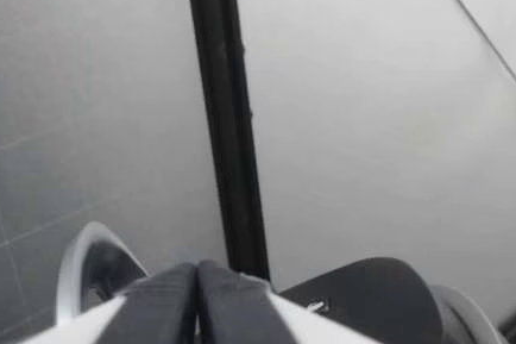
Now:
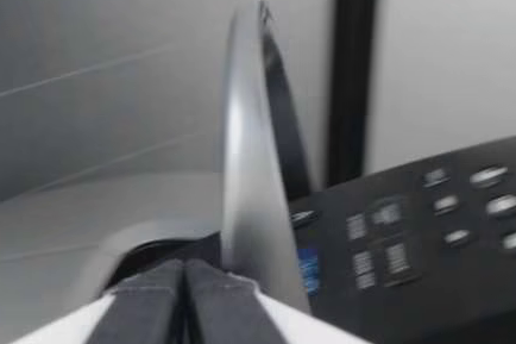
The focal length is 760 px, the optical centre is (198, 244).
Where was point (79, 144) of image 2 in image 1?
[15, 300]
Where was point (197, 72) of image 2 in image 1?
[113, 223]
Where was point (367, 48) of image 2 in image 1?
[258, 184]
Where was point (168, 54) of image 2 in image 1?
[85, 213]
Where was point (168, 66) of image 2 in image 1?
[86, 223]
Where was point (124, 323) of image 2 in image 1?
on the gripper
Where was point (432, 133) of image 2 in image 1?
[328, 244]
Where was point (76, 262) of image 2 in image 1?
out of view
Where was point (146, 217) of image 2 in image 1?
out of view
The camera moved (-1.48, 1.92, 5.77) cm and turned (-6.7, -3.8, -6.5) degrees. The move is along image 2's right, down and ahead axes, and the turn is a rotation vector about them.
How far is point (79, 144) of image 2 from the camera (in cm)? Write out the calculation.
Match in image 1: (15, 300)
Lens distortion: small
Without the rotation = (15, 300) rotated by (6.7, 3.8, 6.5) degrees = (67, 193)
Parallax in y = 193 - 144 = 49 px
Pixels from centre = 193 - 244 = -51 px
Depth = (focal length * move down - pixels from centre * move ahead) / parallax = (760 * 1.92 - (-51) * 5.77) / 49 = (1459.2 - (-294.27)) / 49 = 1753.47 / 49 = 35.8 cm
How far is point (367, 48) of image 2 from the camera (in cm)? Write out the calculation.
Match in image 1: (258, 184)
Lens distortion: small
Without the rotation = (258, 184) rotated by (6.7, 3.8, 6.5) degrees = (322, 103)
Parallax in y = 103 - 48 = 55 px
Pixels from centre = 103 - 244 = -141 px
Depth = (focal length * move down - pixels from centre * move ahead) / parallax = (760 * 1.92 - (-141) * 5.77) / 55 = (1459.2 - (-813.57)) / 55 = 2272.77 / 55 = 41.3 cm
